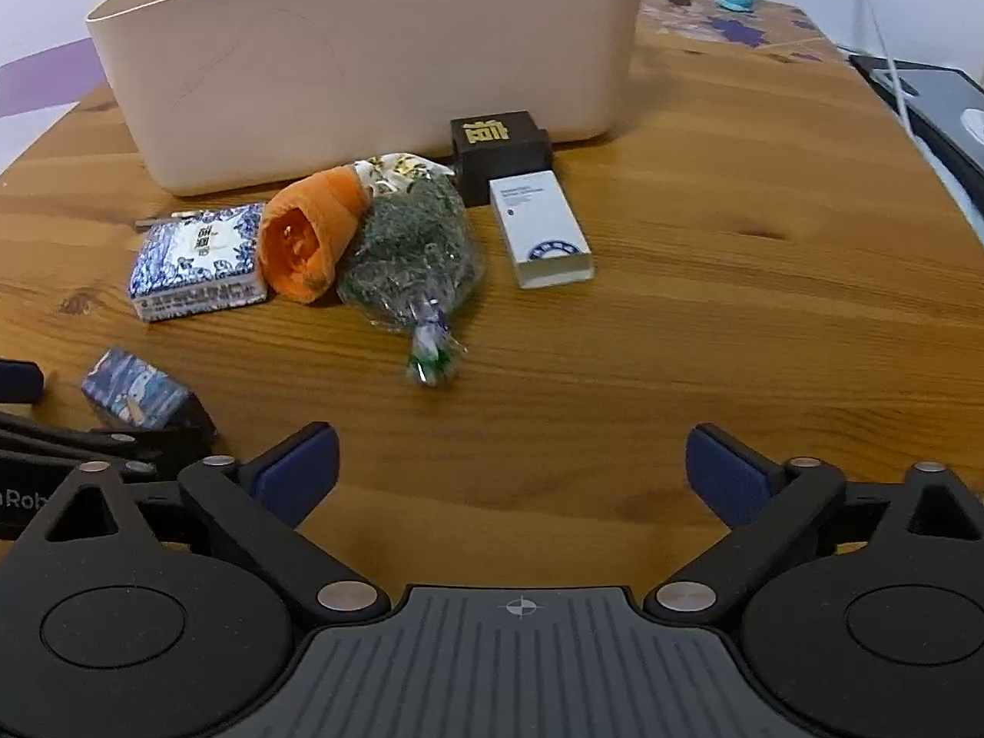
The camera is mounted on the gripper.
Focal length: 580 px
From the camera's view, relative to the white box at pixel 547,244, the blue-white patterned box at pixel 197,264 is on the left.
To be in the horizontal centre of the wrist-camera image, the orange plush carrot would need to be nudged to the right.
